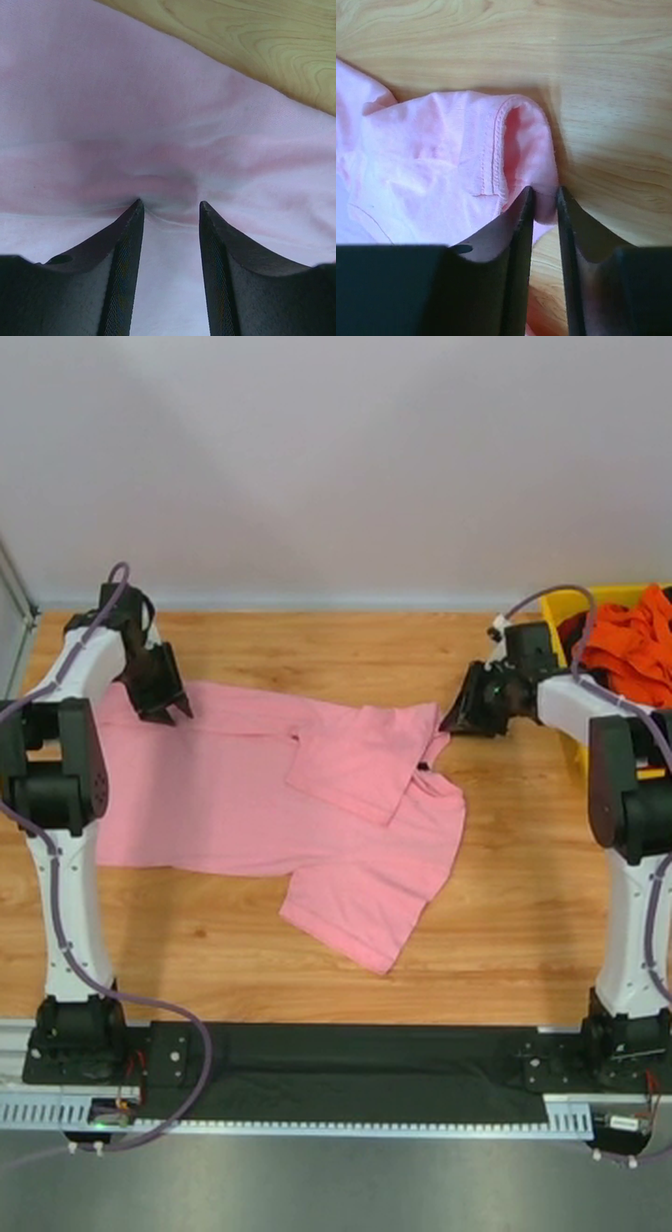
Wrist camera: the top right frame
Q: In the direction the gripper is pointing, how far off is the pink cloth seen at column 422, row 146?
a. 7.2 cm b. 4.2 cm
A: b
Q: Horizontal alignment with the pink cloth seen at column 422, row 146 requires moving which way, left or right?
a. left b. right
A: a
